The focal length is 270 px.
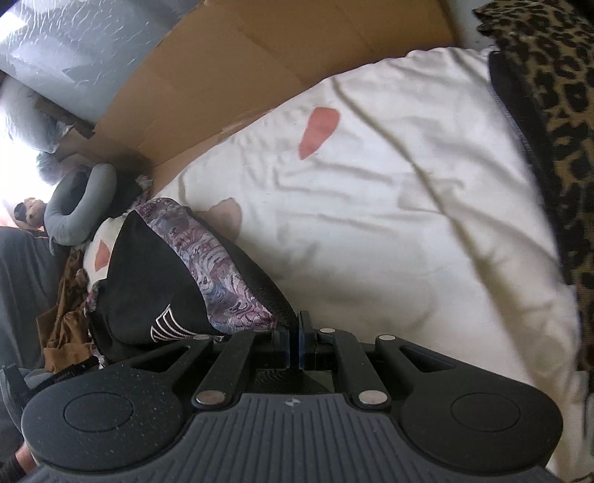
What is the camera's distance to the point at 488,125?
182 mm

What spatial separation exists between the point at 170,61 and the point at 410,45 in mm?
365

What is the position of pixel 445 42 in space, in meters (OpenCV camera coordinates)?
(0.185, -0.256, 0.227)

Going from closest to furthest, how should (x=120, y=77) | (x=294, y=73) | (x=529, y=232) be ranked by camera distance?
1. (x=529, y=232)
2. (x=294, y=73)
3. (x=120, y=77)

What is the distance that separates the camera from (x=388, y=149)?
0.240 meters

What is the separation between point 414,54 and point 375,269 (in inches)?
10.08

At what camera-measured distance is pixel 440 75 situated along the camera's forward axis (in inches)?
8.52

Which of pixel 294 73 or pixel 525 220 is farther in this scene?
pixel 294 73

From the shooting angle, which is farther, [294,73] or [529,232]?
[294,73]

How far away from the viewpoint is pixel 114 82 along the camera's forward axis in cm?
41.5

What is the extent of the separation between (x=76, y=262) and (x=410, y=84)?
84.1 centimetres

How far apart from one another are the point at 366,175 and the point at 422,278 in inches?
4.44

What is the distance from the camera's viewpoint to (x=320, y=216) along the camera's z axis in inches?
10.58

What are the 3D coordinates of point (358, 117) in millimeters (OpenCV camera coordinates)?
(70, -147, 273)

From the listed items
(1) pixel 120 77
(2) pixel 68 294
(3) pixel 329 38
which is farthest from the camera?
(2) pixel 68 294

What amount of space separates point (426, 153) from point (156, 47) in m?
0.430

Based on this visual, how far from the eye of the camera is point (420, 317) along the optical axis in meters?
0.180

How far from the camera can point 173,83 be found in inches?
15.45

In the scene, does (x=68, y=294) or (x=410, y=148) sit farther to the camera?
(x=68, y=294)

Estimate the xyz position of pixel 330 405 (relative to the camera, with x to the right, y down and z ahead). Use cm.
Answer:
(0.8, 3.4, 5.5)

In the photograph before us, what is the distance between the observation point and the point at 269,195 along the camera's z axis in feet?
1.055

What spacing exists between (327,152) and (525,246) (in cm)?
21.9

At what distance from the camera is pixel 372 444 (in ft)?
0.138
